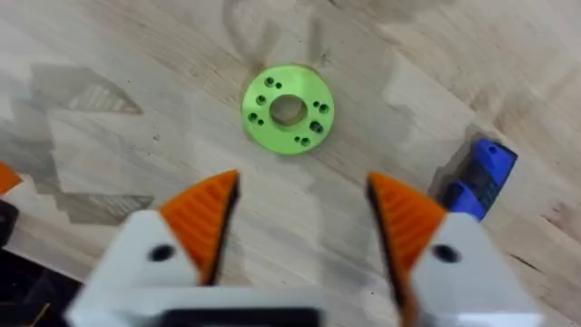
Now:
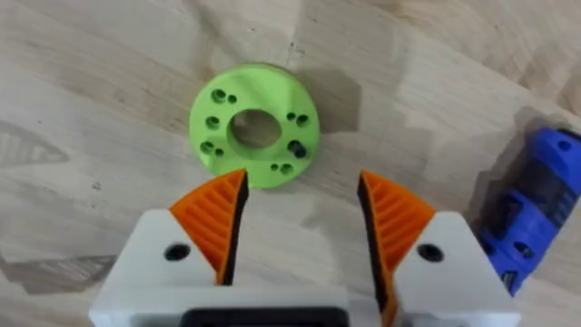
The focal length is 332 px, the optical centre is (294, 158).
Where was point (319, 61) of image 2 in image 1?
[340, 70]
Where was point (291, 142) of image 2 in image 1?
[313, 122]
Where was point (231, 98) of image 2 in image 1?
[277, 85]
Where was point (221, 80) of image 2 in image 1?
[272, 71]
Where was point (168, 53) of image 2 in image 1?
[237, 47]
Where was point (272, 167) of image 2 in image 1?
[295, 139]
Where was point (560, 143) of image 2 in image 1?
[490, 148]
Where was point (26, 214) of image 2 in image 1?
[93, 153]
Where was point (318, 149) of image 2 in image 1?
[329, 131]
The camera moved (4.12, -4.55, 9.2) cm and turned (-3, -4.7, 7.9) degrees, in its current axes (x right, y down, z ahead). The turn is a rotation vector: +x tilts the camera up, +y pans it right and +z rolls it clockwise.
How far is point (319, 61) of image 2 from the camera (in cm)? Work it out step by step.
In image 1: (340, 70)
Lens distortion: small
Without the rotation = (340, 70) rotated by (3, 4.7, -7.9) degrees = (355, 42)
Disparity in x = 355 - 319 = 36 px
Pixels from centre = 355 - 294 = 61 px
Depth = (focal length * move right - pixels from centre * move ahead) / disparity = (332 * 4.12 - 61 * 9.2) / 36 = (1367.84 - 561.2) / 36 = 806.64 / 36 = 22.4 cm
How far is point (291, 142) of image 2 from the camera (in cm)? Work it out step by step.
In image 1: (313, 122)
Lens distortion: small
Without the rotation = (313, 122) rotated by (3, 4.7, -7.9) degrees = (334, 100)
Disparity in x = 334 - 291 = 43 px
Pixels from centre = 334 - 294 = 40 px
Depth = (focal length * move right - pixels from centre * move ahead) / disparity = (332 * 4.12 - 40 * 9.2) / 43 = (1367.84 - 368) / 43 = 999.84 / 43 = 23.3 cm
